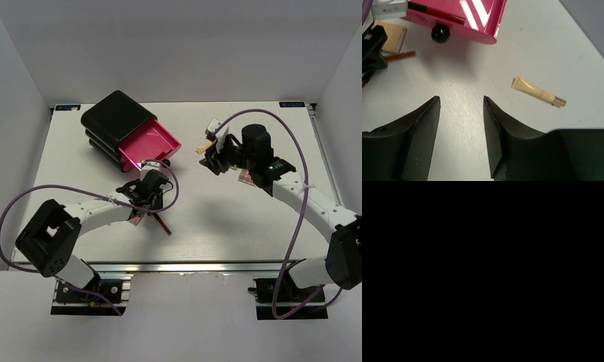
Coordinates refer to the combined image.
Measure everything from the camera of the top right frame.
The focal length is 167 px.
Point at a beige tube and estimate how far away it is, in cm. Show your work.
Pixel: (538, 92)
Endpoints: (512, 80), (564, 106)
Apparent size = sqrt((564 - 512)**2 + (106 - 80)**2) = 58 px
True size ~ 13.0 cm
Depth = focal length * true size / apparent size = 167 * 13.0 / 58 = 37.4 cm
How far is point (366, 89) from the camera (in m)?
0.329
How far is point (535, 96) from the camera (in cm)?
37.7
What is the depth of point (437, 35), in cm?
25.1
